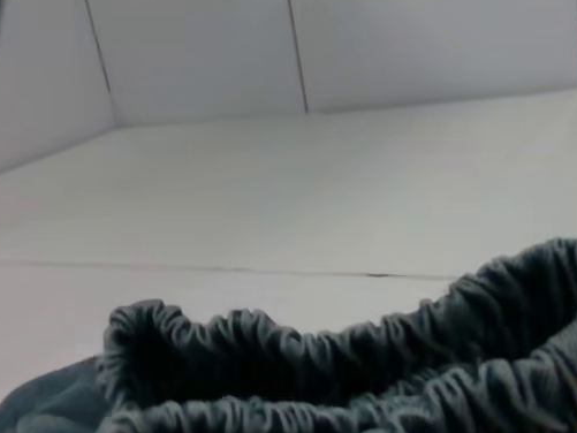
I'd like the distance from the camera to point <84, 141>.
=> 47.1 inches, roughly.
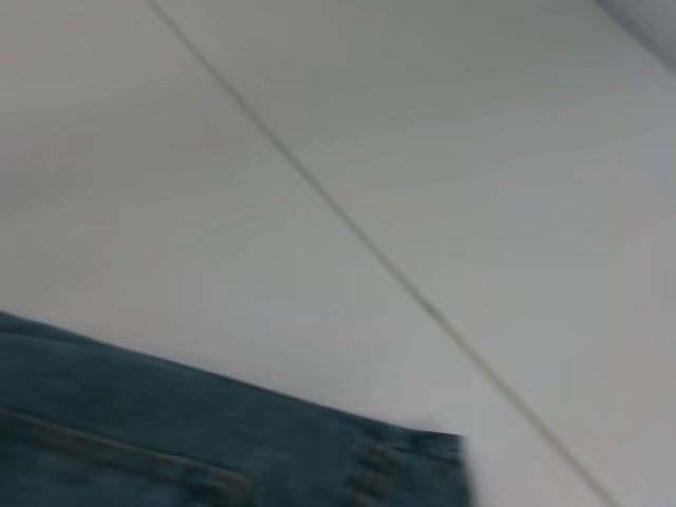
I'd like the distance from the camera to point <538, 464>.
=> 13.6 inches, roughly.
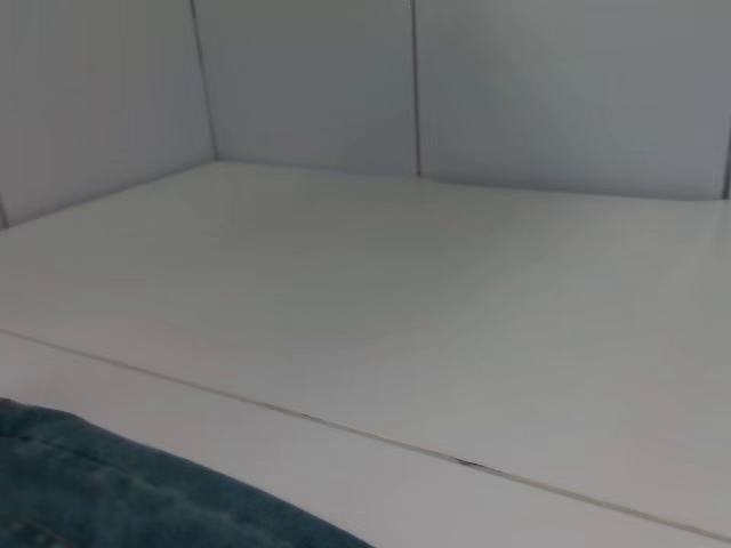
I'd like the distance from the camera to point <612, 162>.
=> 33.9 inches, roughly.
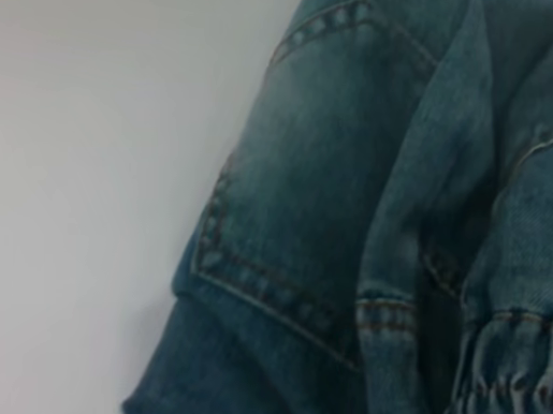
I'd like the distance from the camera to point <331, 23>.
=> 8.8 inches, roughly.
